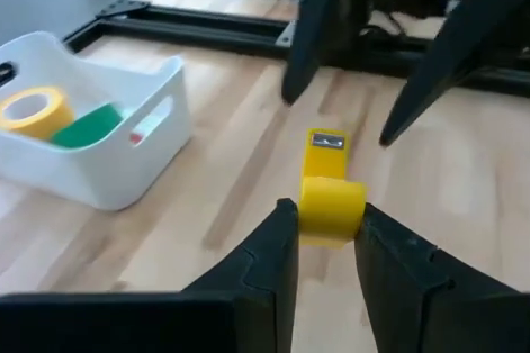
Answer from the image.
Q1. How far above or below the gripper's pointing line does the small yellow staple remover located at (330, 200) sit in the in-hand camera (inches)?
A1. Offset is 0.4 in up.

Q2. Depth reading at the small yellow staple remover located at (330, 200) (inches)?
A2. That's 3.9 in.

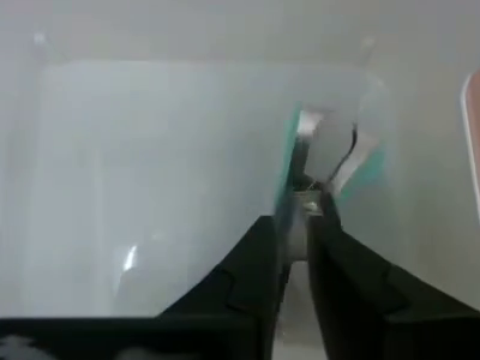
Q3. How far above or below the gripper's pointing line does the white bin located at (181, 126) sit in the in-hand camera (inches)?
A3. Offset is 0.5 in up.

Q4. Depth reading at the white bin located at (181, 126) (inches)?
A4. That's 7.1 in.

